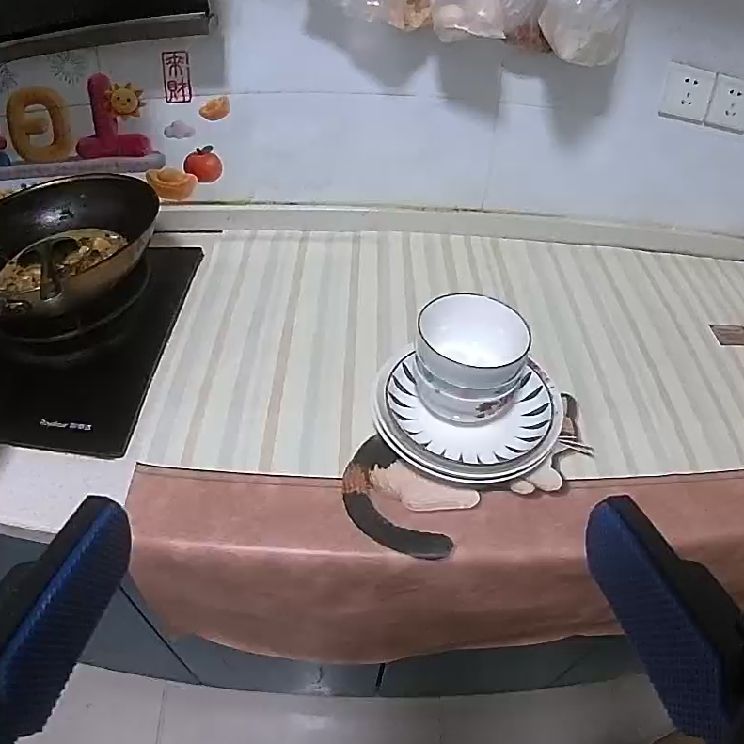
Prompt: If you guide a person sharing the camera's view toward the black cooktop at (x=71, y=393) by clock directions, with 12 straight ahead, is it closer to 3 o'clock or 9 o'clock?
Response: 9 o'clock

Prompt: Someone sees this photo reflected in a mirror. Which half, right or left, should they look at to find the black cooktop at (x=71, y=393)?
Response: right

